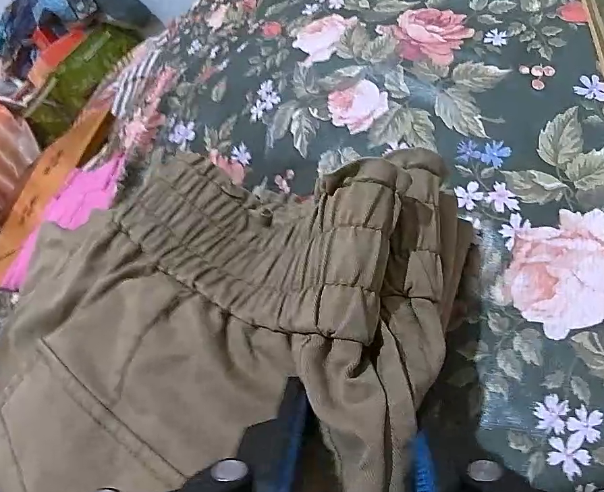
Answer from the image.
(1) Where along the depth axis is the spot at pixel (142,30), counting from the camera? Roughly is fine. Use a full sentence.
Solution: The spot at pixel (142,30) is at a depth of 155 centimetres.
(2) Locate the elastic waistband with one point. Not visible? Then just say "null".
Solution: (256,256)
